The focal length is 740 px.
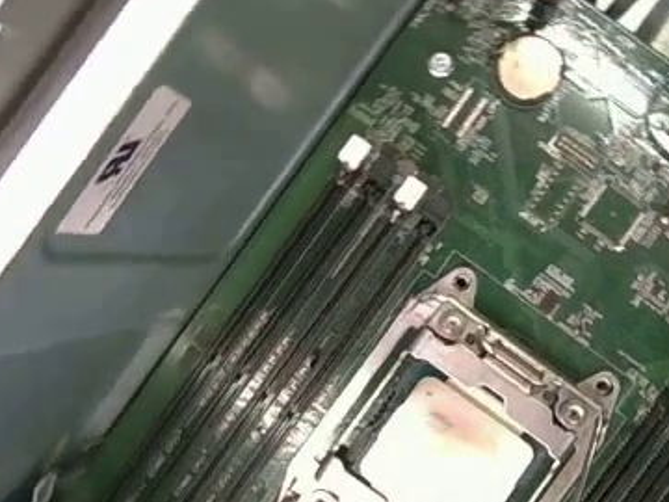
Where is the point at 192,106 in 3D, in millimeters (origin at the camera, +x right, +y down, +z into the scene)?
(-26, -27, 140)

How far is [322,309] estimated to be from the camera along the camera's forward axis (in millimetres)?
234

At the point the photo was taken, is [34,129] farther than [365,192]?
No

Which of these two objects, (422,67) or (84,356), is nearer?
(84,356)

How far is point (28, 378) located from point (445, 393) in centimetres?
11.8

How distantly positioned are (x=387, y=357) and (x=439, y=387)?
0.019 meters

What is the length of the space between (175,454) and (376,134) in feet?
0.395

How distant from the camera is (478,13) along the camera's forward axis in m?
0.232

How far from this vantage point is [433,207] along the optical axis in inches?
8.60

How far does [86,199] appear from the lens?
0.127 m

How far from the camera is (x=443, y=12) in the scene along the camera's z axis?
23.4 centimetres

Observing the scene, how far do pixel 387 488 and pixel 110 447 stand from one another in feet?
0.297

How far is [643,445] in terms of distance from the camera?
0.222 meters

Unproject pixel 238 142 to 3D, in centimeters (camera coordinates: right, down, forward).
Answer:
(-2.2, -2.5, 17.6)

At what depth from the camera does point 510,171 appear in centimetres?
23.1

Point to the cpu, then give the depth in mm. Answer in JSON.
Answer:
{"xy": [437, 450], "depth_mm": 224}

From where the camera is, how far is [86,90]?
0.298 ft

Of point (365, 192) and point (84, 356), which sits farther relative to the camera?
point (365, 192)
